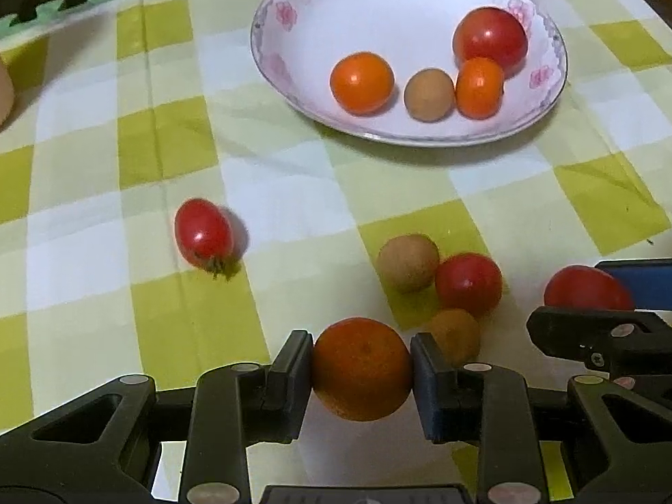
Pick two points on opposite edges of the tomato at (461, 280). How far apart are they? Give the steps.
Real size ≈ 3.0 cm
Edges: (435, 273), (502, 292)
Apparent size = √((502 - 435)² + (292 - 273)²) = 70 px
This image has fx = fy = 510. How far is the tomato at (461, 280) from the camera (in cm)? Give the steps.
Distance = focal length × real size / apparent size = 510 × 3.0 / 70 = 21.9 cm
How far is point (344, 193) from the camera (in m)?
0.256
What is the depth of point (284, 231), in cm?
24.2
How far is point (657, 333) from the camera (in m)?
0.118
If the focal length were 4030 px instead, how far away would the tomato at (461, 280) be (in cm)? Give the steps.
Distance = focal length × real size / apparent size = 4030 × 3.0 / 70 = 172.7 cm
